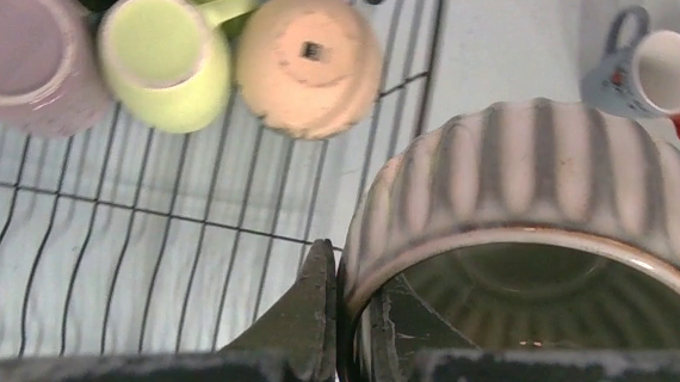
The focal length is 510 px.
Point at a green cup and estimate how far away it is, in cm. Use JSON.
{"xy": [164, 50], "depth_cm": 29.0}
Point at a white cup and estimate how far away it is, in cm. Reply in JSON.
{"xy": [635, 87], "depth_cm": 41.4}
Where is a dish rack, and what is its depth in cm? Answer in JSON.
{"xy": [111, 241], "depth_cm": 39.5}
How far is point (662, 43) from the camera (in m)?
0.43
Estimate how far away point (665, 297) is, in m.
0.12
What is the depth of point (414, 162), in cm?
10.9
